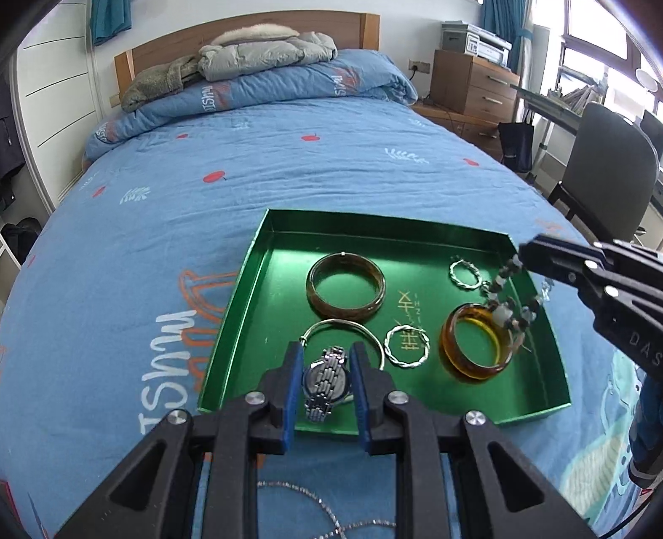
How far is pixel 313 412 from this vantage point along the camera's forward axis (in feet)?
0.336

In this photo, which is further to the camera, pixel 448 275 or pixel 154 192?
pixel 154 192

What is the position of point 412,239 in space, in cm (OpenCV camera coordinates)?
(9.4, -3.6, 29.2)

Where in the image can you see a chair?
[605,174]

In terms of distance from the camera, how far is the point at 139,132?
745 mm

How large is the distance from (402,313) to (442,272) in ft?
0.250

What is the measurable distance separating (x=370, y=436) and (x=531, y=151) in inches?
74.30

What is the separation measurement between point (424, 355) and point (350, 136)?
1.761 feet

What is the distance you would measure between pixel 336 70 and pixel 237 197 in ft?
3.052

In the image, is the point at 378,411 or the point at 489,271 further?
the point at 489,271

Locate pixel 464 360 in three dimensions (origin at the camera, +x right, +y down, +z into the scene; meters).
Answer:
(0.108, 0.072, 0.181)

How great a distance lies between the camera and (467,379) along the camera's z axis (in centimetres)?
18.4

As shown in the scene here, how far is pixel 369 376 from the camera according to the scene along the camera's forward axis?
3.53 inches

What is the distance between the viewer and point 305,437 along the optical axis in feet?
0.506

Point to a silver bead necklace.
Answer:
[336, 524]

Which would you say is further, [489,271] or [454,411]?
[489,271]

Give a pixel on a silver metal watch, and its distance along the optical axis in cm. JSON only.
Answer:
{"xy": [327, 387], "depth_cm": 10.6}

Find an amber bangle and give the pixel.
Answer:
(476, 342)

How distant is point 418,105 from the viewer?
48.85 inches

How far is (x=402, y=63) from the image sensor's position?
1.275m

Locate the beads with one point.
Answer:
[510, 300]

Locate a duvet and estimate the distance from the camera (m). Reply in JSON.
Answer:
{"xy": [255, 81], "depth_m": 0.808}

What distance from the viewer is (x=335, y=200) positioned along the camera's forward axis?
359 mm
